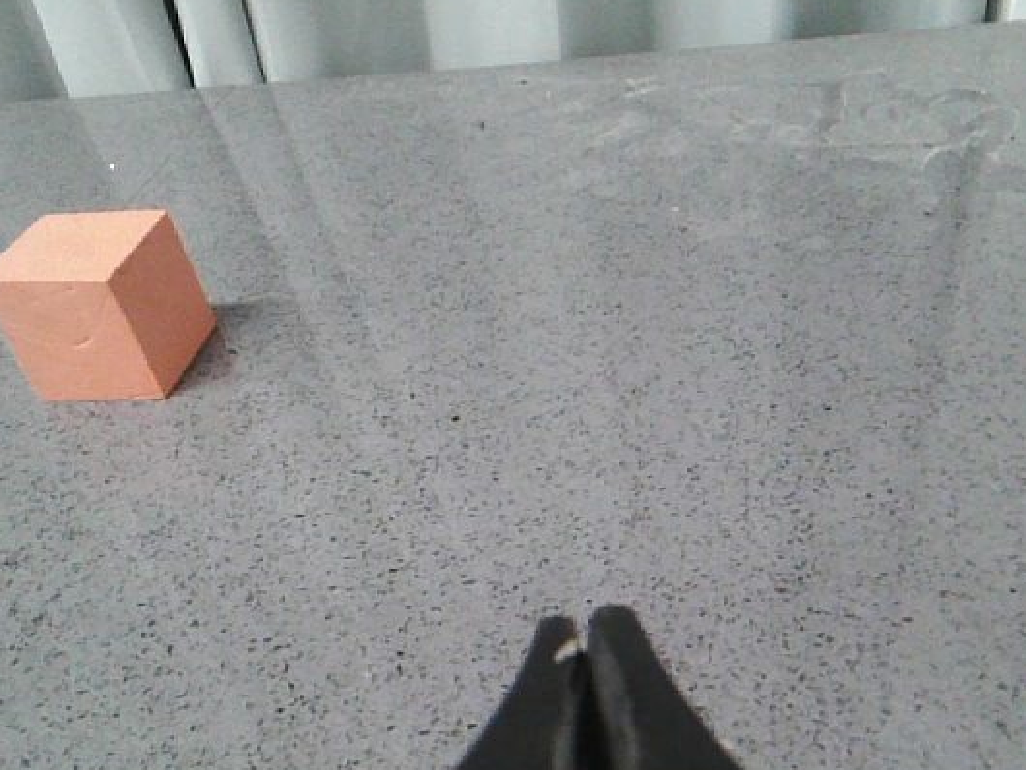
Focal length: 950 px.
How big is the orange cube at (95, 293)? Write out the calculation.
True size ≈ 9.4 cm
Edge pixels: (52, 215), (154, 397)
Size in the image = sqrt((154 - 52)^2 + (397 - 215)^2) = 209 px
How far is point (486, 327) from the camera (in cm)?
43.9
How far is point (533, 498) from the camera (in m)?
0.35
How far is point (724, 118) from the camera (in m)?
0.59
